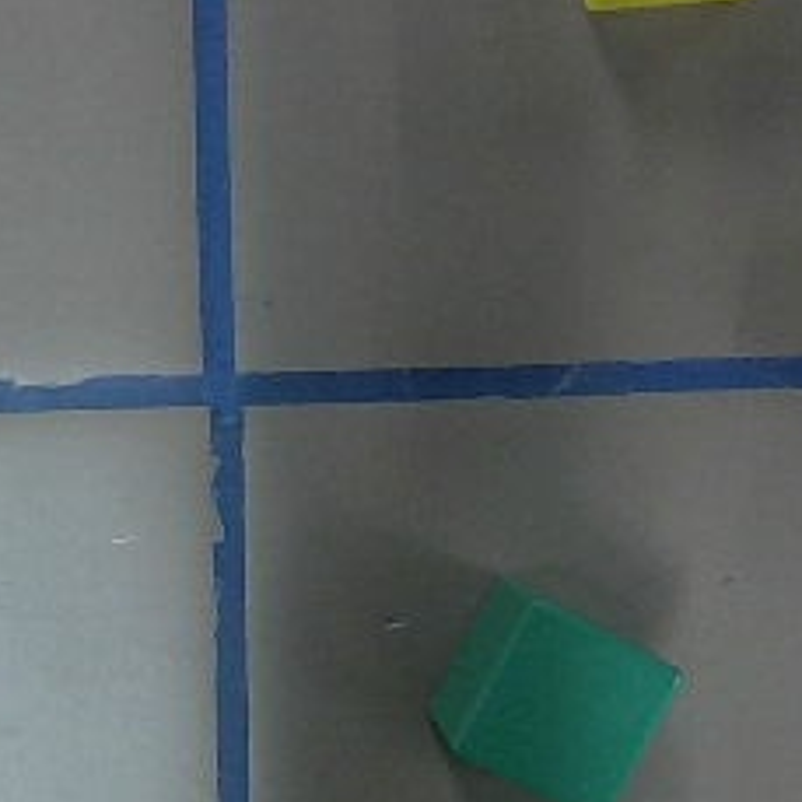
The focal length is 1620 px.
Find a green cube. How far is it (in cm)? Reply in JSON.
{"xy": [555, 702], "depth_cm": 45.1}
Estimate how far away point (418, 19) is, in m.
0.47
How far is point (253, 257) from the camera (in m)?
0.48
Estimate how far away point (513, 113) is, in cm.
47.9
